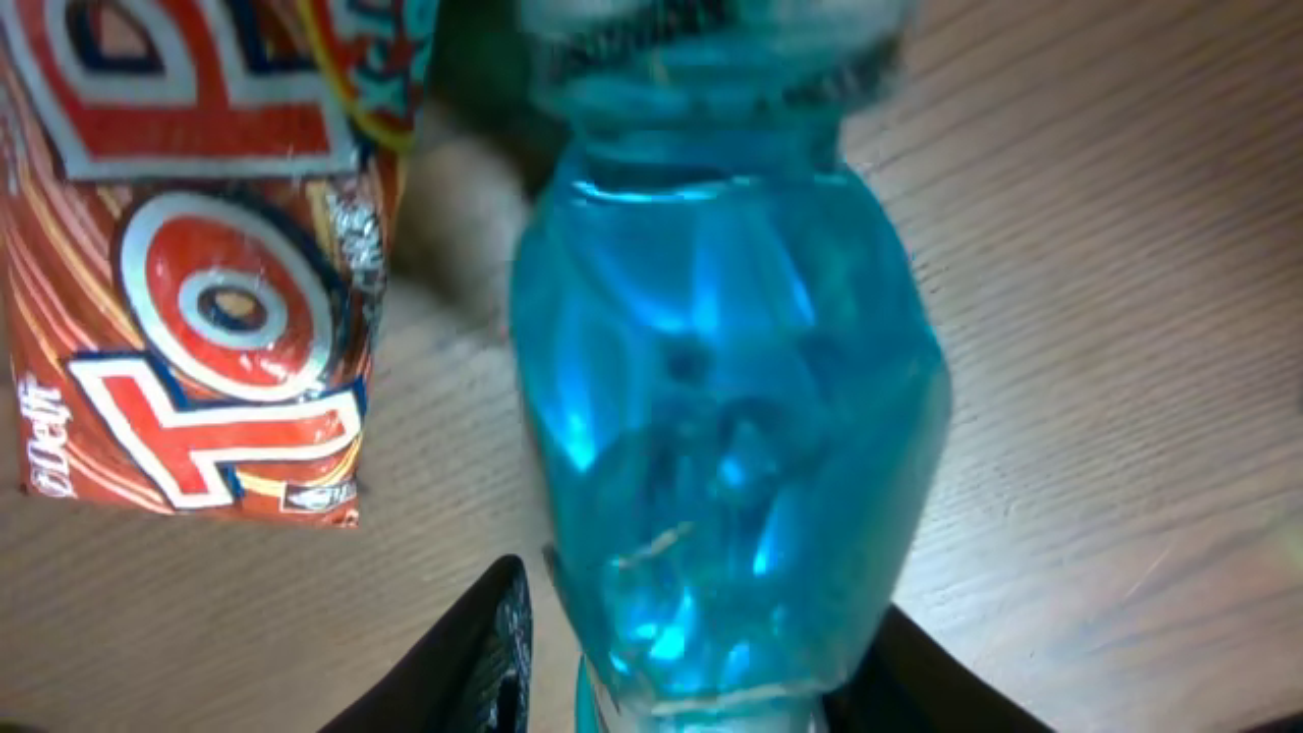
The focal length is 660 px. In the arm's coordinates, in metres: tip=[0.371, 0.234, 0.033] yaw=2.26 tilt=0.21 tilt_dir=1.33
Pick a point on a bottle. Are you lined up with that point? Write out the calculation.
Bottle: at (707, 288)
Going straight down, the gripper lands at: (618, 420)
Error right in the image ≈ 0.010 m
Error up in the image ≈ 0.041 m
Image right, in the arm's axes = (cos(yaw), sin(yaw)) = (cos(2.26), sin(2.26)) = (-0.636, 0.772)
Image up, in the arm's axes = (-sin(yaw), cos(yaw)) = (-0.772, -0.636)
Move = error right · image right + error up · image up = 0.010 · (-0.636, 0.772) + 0.041 · (-0.772, -0.636) = (-0.038, -0.018) m
Target = tip + move = (0.371, 0.234) + (-0.038, -0.018) = (0.333, 0.216) m
Length of the move = √((-0.038)² + (-0.018)²) = 0.042 m
Lined up (within 0.02 m)? 0.042 ≥ 0.02, so no
